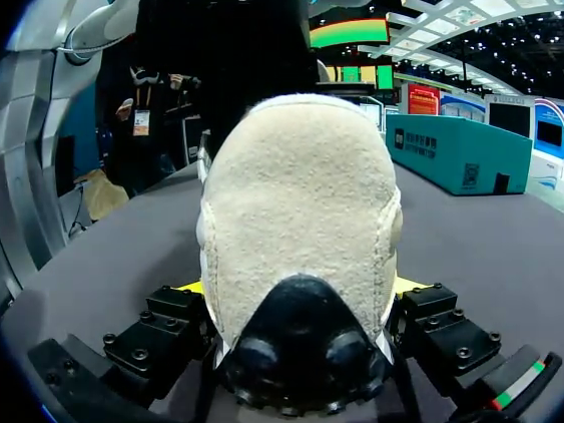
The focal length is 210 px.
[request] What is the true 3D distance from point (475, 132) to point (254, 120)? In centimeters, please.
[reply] About 38.9 cm.
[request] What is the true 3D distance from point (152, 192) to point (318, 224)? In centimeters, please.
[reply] About 42.5 cm.
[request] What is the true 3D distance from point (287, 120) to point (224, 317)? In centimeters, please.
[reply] About 6.6 cm.
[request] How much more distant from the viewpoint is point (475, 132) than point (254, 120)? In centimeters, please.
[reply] About 16.6 cm.
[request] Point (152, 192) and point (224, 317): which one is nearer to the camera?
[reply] Point (224, 317).
